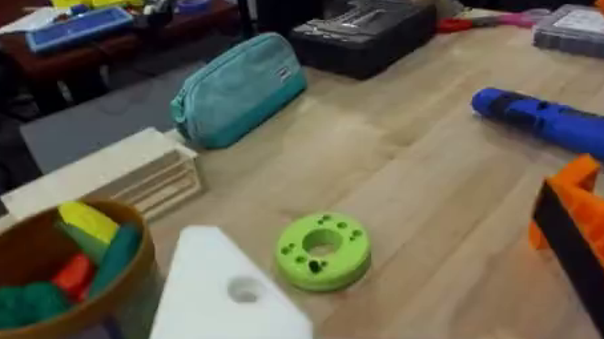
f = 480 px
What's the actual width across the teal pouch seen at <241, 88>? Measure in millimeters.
~108 mm

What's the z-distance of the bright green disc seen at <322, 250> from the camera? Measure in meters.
~0.464 m

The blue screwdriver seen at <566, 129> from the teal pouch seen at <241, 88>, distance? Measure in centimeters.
~40.6 cm

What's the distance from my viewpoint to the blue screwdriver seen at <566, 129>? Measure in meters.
~0.538 m

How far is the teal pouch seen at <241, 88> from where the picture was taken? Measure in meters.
~0.667 m

